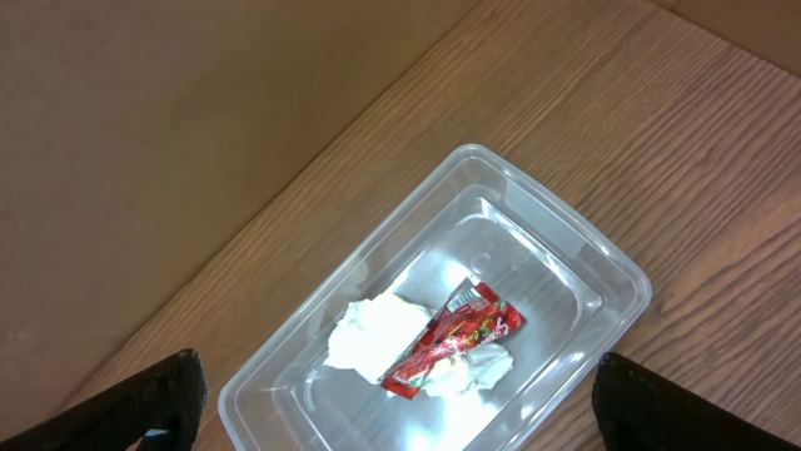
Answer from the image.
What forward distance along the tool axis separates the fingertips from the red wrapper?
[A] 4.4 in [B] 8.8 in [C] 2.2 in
B

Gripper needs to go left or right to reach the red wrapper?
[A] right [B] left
A

